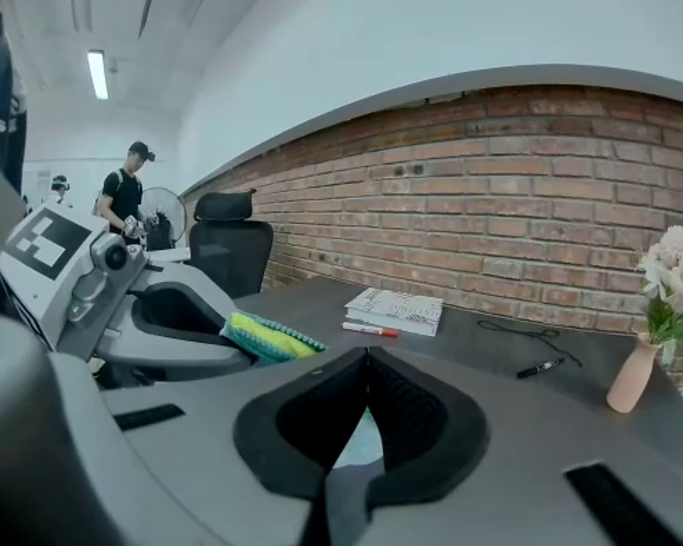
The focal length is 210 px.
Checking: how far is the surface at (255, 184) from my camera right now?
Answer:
~1.341m
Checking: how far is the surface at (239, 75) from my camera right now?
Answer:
~1.095m
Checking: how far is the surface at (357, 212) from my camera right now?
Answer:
~0.800m
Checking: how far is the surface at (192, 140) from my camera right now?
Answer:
~2.156m
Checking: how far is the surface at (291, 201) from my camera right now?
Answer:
~1.081m
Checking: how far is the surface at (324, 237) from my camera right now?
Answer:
~0.956m
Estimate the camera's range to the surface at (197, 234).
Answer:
~0.987m
